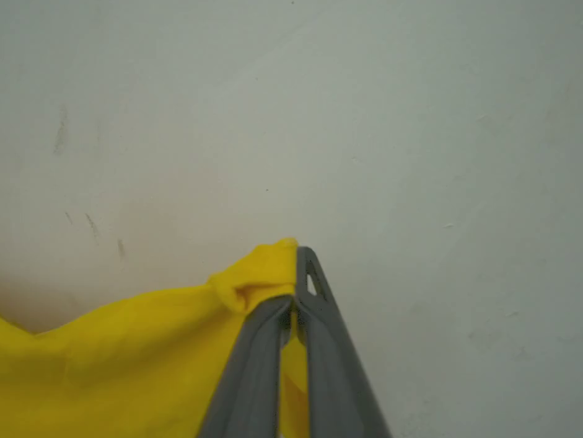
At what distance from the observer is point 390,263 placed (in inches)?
7.67

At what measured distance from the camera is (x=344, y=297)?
0.678 ft

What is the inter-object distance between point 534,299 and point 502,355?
5.0 centimetres

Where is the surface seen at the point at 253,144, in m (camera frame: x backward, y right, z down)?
(-0.194, -0.024, -0.047)

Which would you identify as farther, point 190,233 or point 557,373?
point 557,373

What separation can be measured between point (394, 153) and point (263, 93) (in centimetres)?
9.0

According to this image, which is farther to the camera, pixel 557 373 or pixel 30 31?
pixel 557 373

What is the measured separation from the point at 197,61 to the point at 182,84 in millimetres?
17

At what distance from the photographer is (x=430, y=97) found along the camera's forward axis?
0.596 ft

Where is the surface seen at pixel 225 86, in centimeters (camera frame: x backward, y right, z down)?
(-18.7, -4.0, -8.1)

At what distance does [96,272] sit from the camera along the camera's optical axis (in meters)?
0.21

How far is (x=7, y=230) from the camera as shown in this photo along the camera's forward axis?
0.20 m

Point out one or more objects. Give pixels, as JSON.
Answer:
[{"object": "garment", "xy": [87, 361]}]

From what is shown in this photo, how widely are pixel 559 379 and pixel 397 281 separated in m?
0.17

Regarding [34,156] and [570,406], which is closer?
[34,156]

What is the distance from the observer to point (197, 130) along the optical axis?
0.632ft

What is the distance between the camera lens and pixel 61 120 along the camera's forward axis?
194 millimetres

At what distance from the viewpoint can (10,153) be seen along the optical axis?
175 millimetres
